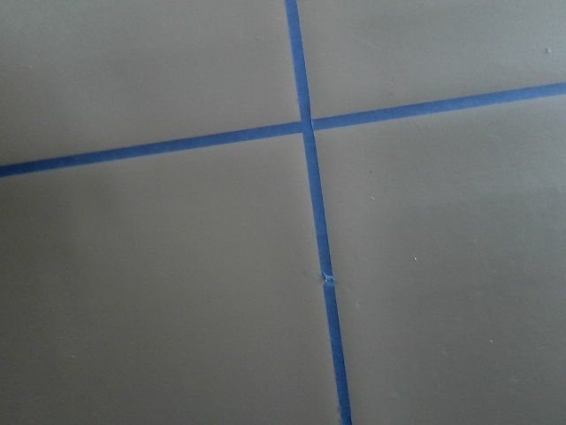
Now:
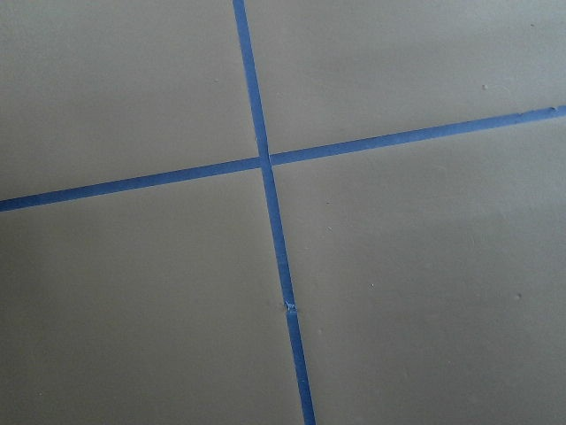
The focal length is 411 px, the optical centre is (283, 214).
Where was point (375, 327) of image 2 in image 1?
[415, 302]
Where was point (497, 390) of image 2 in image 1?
[539, 371]
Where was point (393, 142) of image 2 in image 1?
[445, 109]
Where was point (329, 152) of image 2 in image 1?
[375, 118]
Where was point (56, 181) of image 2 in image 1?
[90, 142]
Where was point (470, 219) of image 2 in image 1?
[522, 193]
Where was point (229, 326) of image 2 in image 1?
[265, 296]
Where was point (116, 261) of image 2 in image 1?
[151, 226]
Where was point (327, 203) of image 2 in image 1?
[371, 172]
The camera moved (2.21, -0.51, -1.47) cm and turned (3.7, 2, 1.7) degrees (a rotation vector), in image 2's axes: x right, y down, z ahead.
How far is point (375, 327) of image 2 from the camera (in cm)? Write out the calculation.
In image 1: (415, 302)
Lens distortion: small
Without the rotation = (415, 302) rotated by (-3.7, -2, -1.7) degrees = (404, 325)
Shift in x = 404 - 375 = 29 px
Pixels from centre = 404 - 283 = 121 px
Depth = (focal length * move right - pixels from centre * move ahead) / shift = (411 * 2.21 - 121 * (-1.47)) / 29 = (908.31 - (-177.87)) / 29 = 1086.18 / 29 = 37.5 cm
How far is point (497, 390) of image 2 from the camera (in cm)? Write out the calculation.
In image 1: (539, 371)
Lens distortion: small
Without the rotation = (539, 371) rotated by (-3.7, -2, -1.7) degrees = (531, 391)
Shift in x = 531 - 497 = 34 px
Pixels from centre = 531 - 283 = 248 px
Depth = (focal length * move right - pixels from centre * move ahead) / shift = (411 * 2.21 - 248 * (-1.47)) / 34 = (908.31 - (-364.56)) / 34 = 1272.87 / 34 = 37.4 cm
